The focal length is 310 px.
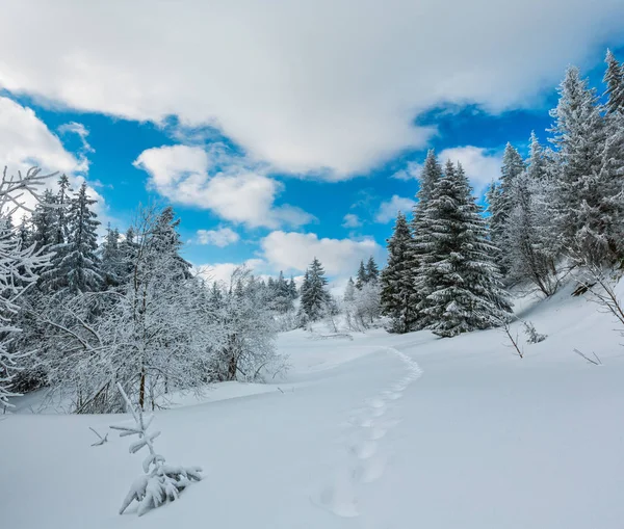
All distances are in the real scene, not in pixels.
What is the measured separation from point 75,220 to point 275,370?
1789 cm

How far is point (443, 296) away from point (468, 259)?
9.68 feet

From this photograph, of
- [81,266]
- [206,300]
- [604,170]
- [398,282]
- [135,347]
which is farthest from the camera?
[398,282]

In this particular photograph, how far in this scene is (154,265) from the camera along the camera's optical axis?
369 inches

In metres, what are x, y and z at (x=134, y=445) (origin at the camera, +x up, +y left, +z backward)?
(-1.77, 1.73, -3.00)

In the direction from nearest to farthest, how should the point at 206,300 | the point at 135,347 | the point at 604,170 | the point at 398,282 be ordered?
the point at 135,347 < the point at 206,300 < the point at 604,170 < the point at 398,282

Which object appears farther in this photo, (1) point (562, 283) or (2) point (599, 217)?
(1) point (562, 283)

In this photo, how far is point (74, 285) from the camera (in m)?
20.1

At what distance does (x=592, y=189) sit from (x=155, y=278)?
899 inches

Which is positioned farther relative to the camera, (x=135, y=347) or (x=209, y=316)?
(x=209, y=316)

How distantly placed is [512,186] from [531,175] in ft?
16.0

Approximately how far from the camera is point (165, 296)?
9305 millimetres

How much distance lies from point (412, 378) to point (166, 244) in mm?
8871

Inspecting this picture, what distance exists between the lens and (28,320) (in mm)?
9781

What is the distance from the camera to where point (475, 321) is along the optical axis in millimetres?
19219

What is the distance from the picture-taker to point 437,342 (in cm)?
1831

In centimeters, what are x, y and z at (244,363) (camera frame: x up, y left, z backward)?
(-557, 378, -1733)

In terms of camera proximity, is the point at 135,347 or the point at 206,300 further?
the point at 206,300

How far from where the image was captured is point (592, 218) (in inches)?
673

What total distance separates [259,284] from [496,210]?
1142 inches

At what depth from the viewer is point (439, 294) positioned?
1973 centimetres

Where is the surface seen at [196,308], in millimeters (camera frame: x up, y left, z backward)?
(-1409, 3742, -9914)

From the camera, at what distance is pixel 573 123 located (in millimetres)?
18875
